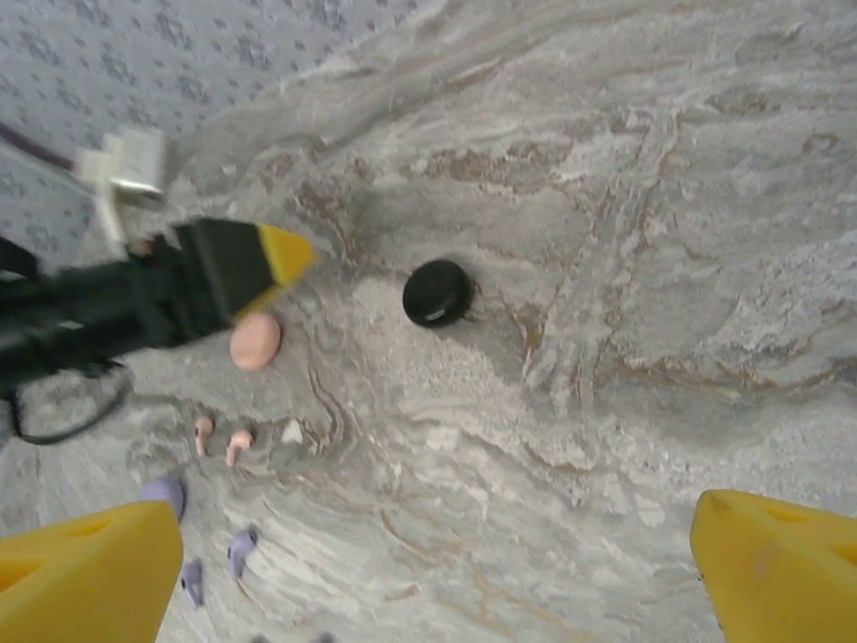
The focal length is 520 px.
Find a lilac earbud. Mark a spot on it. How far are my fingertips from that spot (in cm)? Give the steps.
Where the fingertips would meet: at (436, 520), depth ≈ 9.3 cm
Lilac earbud: at (245, 541), depth ≈ 37.3 cm
Ahead = object depth - fingertip depth = 37.3 - 9.3 = 28.0 cm
Right of the fingertips ≈ -13.4 cm
Down from the fingertips ≈ 12.2 cm
Distance = √(ahead² + right² + down²) = √(28.0² + (-13.4)² + 12.2²) = 33.4 cm
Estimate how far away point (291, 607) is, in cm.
34.0
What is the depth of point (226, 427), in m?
0.440
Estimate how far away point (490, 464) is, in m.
0.302
